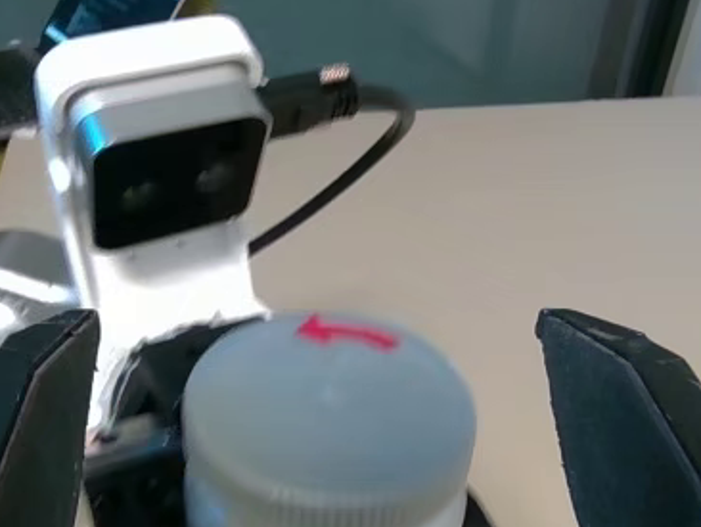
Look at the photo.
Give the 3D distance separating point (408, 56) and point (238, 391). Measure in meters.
about 1.446 meters

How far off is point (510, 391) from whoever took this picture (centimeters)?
about 42.1 centimeters

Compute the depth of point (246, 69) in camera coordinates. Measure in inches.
about 7.3 inches

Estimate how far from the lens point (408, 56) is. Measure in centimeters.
about 151.4 centimeters

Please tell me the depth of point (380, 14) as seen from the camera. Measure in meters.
about 1.448 meters

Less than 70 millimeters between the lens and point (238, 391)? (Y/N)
N

